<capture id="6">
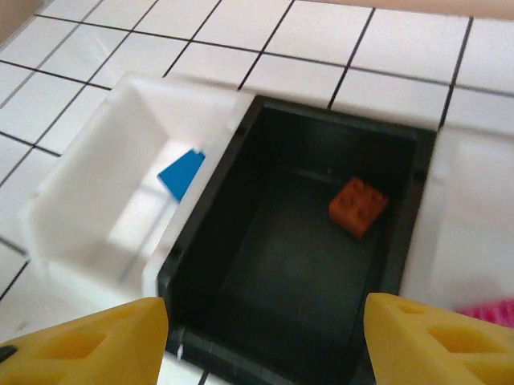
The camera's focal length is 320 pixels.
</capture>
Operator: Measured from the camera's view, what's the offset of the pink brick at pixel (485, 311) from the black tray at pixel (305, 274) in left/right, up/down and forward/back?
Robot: right 10 centimetres, down 1 centimetre and back 5 centimetres
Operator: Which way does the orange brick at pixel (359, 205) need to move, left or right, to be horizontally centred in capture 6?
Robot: left
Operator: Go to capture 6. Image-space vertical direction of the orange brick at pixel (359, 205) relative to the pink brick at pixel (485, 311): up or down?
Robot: up
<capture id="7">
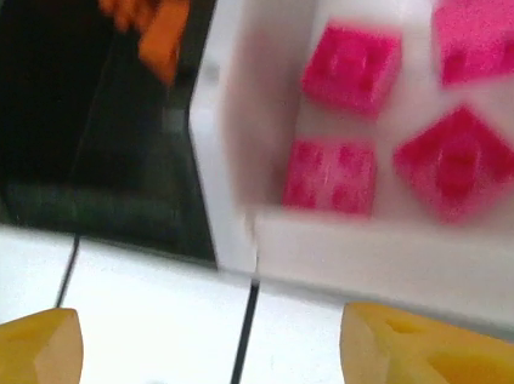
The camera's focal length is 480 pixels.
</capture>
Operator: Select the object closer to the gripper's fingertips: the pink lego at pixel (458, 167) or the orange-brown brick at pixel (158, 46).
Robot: the pink lego
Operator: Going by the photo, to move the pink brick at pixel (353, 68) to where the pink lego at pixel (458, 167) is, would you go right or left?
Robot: right
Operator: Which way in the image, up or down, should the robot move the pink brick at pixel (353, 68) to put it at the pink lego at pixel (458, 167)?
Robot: down
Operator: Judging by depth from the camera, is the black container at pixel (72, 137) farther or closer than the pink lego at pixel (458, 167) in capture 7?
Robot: farther
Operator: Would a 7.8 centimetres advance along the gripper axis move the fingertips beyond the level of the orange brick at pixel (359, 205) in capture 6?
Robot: no
